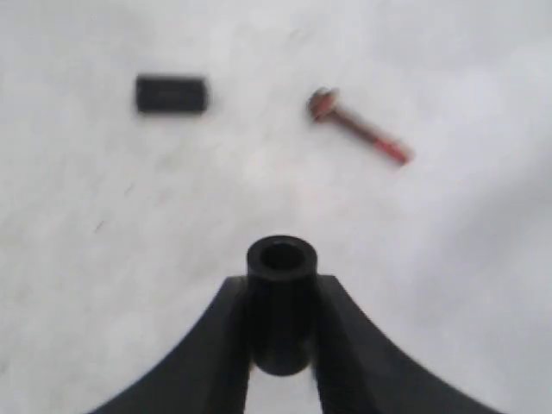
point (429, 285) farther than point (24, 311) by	103 mm
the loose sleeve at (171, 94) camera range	275 mm
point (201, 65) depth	295 mm
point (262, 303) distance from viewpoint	99 mm
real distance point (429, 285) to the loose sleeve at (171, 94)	223 mm
